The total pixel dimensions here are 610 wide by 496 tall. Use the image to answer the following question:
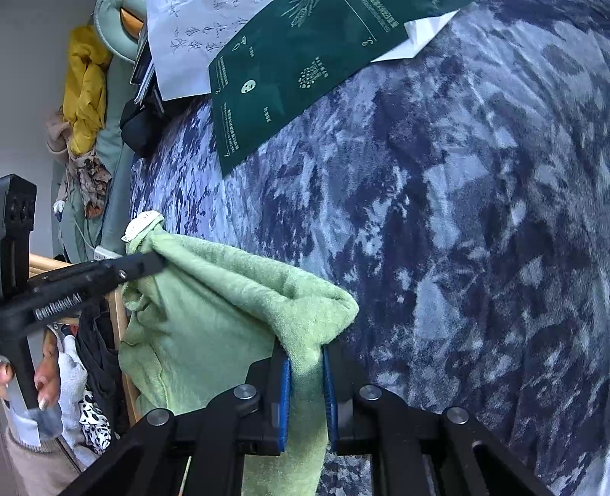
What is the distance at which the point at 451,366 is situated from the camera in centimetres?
8.9

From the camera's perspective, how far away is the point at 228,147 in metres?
0.187

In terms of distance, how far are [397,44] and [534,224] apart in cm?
9.8

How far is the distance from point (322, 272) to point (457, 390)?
0.254 feet

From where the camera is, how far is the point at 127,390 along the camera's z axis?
0.342 m

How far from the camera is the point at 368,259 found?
4.48 inches

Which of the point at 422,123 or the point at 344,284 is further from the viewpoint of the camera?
the point at 344,284

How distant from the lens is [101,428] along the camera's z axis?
0.342m

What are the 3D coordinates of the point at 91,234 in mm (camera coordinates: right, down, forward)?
(-847, -120, 883)

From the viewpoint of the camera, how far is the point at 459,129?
0.085 metres

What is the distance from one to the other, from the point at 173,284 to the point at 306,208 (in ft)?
0.300

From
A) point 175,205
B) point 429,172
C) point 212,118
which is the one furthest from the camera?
point 175,205

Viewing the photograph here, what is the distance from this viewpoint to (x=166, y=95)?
0.771 ft

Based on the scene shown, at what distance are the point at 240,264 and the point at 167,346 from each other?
0.303 feet

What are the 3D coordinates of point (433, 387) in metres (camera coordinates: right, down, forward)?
(0.049, 0.047, 0.093)

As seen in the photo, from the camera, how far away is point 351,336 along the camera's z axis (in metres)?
0.115

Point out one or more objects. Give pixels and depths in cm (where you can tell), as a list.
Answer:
- label (143, 225)
- cloth (214, 305): 13.7 cm
- dark green printed sheet (290, 69): 14.5 cm
- table cover (458, 229): 8.8 cm

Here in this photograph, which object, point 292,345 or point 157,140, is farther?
point 157,140
